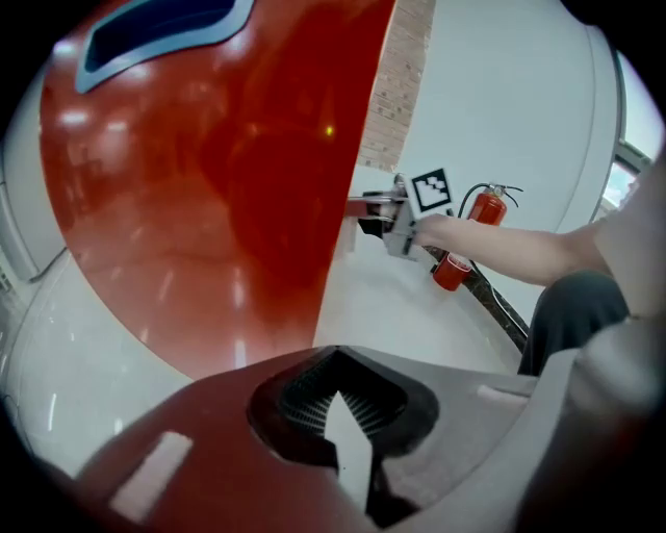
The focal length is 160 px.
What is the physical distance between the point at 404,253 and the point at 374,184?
0.979 metres

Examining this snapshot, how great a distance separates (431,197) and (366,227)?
0.136 m

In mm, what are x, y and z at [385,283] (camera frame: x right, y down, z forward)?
(179, 56, 539)

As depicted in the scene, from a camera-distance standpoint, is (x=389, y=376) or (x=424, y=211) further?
(x=424, y=211)

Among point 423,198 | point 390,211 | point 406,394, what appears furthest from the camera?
point 390,211

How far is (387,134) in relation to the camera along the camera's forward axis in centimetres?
84.6

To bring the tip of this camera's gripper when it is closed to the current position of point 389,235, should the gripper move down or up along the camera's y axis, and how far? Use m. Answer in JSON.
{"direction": "up", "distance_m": 0.107}

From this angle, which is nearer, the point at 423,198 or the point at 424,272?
the point at 423,198

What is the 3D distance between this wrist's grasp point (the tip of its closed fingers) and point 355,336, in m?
0.280

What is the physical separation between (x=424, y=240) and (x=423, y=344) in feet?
0.976

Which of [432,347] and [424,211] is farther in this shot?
[432,347]

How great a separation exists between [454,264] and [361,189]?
78.9cm

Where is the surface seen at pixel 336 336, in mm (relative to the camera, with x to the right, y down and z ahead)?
(4, 164, 354)

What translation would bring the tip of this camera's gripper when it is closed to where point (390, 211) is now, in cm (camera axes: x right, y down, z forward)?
(7.7, -13.8, 11.3)

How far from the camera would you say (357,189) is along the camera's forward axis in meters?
1.026

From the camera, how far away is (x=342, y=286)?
490 millimetres

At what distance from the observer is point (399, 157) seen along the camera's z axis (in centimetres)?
97.3

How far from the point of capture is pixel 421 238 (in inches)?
9.27

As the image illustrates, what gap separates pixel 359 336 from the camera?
364 millimetres

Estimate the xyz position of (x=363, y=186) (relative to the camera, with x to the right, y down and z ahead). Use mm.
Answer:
(203, -572, 1027)

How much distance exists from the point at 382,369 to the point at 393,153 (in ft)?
4.264

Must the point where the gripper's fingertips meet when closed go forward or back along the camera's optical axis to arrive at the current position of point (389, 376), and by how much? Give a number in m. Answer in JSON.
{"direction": "back", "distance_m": 0.047}

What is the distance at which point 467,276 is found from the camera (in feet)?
2.040

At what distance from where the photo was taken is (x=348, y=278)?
0.524 metres

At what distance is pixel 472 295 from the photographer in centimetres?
58.2

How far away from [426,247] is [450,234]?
2.397ft

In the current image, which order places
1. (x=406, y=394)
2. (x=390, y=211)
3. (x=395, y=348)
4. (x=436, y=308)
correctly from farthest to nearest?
(x=436, y=308), (x=395, y=348), (x=390, y=211), (x=406, y=394)
